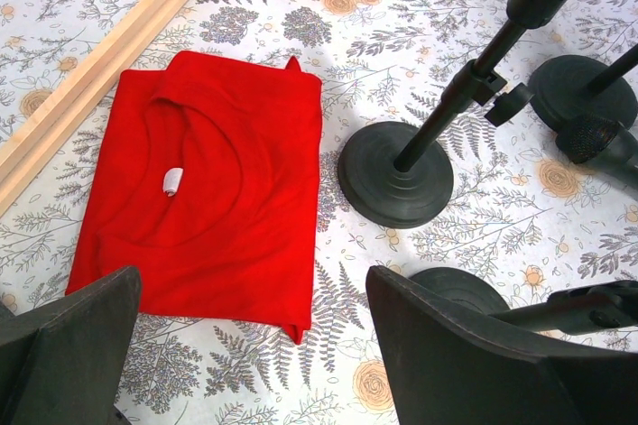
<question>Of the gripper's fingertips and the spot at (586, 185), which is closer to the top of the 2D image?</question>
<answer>the spot at (586, 185)</answer>
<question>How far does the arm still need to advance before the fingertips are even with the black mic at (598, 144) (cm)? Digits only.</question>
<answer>21.2</answer>
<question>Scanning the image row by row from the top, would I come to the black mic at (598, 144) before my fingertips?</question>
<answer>yes</answer>
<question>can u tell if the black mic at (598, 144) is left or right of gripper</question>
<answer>right</answer>
